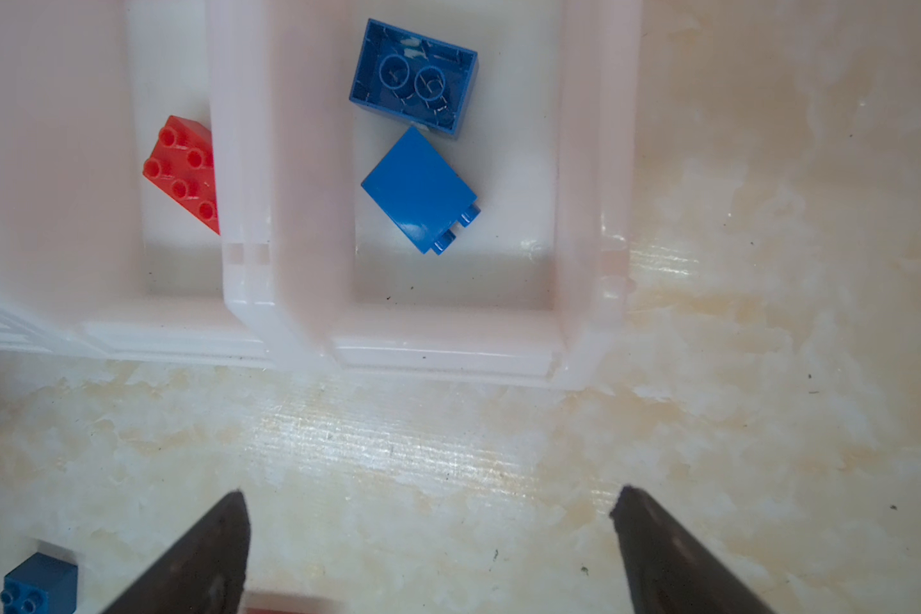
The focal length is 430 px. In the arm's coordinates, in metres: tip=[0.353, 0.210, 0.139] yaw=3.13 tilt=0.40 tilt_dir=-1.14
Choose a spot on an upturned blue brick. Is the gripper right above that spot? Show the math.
Upturned blue brick: at (412, 77)
Where the gripper would land: (463, 374)
Error right in the image ≈ -0.023 m
Error up in the image ≈ 0.118 m
Image right, in the arm's axes = (cos(yaw), sin(yaw)) = (cos(3.13), sin(3.13)) = (-1.000, 0.012)
Image up, in the arm's axes = (-sin(yaw), cos(yaw)) = (-0.012, -1.000)
Move = error right × image right + error up × image up = -0.023 × (-1.000, 0.012) + 0.118 × (-0.012, -1.000) = (0.022, -0.118) m
Target = tip + move = (0.353, 0.210) + (0.022, -0.118) = (0.375, 0.092) m
Distance to move = √(0.022² + (-0.118)²) = 0.120 m
Lined up (within 0.02 m)? 0.120 ≥ 0.02, so no
